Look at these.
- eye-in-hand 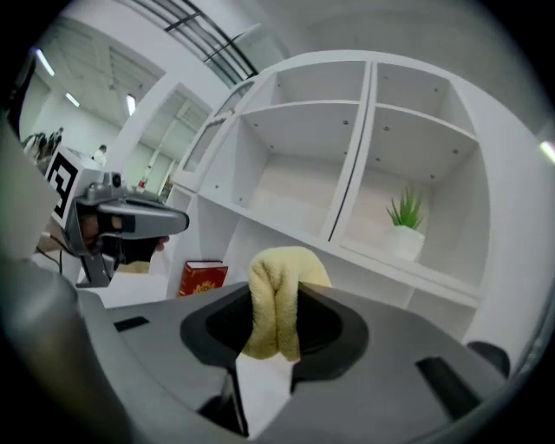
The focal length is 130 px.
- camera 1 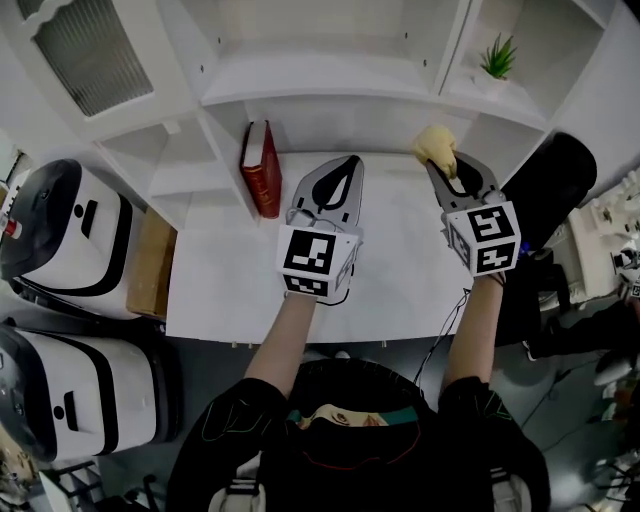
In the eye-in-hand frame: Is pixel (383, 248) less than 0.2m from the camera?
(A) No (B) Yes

(A)

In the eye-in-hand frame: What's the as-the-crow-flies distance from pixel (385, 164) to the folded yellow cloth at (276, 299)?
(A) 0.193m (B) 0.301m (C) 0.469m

(C)

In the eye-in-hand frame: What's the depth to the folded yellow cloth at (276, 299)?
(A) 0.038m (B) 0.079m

(B)

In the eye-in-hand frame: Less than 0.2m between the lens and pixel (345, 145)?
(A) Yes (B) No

(B)

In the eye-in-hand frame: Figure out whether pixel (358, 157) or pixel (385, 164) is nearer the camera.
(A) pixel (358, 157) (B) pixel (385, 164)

(A)

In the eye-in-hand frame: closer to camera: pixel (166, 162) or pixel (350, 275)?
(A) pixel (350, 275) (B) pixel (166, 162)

(A)

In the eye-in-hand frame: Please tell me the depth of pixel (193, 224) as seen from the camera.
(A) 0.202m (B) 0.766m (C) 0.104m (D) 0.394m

(D)

